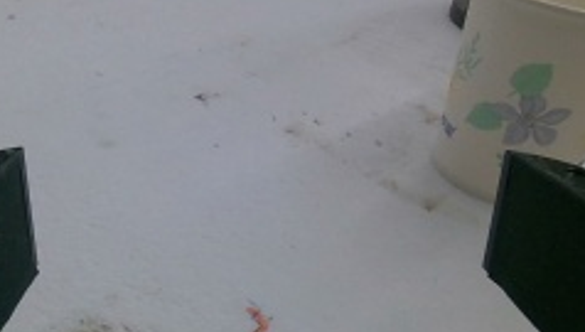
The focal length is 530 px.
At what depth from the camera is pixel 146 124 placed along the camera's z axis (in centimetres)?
23.6

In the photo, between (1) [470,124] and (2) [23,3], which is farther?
(2) [23,3]

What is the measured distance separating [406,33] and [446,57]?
4.3 cm

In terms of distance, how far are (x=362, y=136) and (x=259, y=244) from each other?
0.303 ft

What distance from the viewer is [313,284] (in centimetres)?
17.3

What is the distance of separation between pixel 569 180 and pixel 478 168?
13.2 cm

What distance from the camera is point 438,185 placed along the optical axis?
23.1cm

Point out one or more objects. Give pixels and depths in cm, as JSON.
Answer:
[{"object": "single cup", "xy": [551, 70], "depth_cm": 18.8}, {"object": "small reddish fleck", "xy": [256, 320], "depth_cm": 15.6}]

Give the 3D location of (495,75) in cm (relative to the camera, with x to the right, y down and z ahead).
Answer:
(7.0, -3.2, 20.0)

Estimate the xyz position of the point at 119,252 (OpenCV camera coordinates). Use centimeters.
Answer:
(-5.7, 2.8, 16.9)

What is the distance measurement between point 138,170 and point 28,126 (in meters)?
0.06

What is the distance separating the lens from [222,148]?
0.752 feet

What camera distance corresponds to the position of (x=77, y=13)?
1.107 feet

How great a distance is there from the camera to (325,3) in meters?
0.41

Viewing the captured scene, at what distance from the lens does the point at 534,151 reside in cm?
20.8

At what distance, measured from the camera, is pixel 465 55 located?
212 millimetres

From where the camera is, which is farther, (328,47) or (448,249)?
(328,47)

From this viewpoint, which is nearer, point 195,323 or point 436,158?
point 195,323
